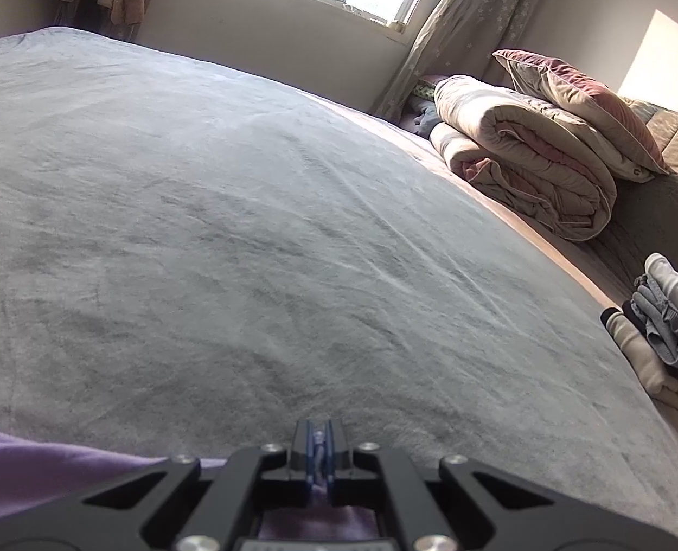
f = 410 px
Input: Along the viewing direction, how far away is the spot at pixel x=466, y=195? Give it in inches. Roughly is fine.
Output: roughly 32 inches
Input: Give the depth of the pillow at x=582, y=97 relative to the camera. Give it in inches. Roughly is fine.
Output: roughly 35 inches
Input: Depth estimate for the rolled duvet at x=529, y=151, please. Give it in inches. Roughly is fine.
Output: roughly 37 inches
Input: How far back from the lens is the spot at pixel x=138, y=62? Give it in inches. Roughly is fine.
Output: roughly 33 inches
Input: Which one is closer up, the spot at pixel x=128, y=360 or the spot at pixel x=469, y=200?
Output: the spot at pixel x=128, y=360
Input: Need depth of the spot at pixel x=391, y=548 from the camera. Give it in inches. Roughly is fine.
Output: roughly 2 inches
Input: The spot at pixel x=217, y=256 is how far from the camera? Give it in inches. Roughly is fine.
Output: roughly 10 inches
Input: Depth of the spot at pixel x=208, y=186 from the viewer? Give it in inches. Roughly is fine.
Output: roughly 13 inches
